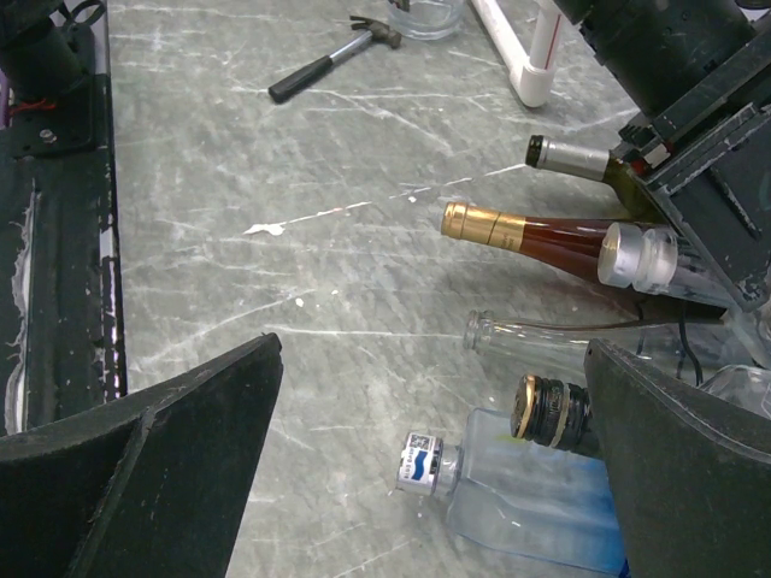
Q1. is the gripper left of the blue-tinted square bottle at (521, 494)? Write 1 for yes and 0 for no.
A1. 1

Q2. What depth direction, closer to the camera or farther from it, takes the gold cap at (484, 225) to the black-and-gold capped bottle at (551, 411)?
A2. Closer.

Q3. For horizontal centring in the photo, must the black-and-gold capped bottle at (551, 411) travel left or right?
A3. Left.

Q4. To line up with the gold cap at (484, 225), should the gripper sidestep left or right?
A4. Right.

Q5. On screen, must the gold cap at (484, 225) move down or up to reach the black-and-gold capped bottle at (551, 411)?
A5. Down.

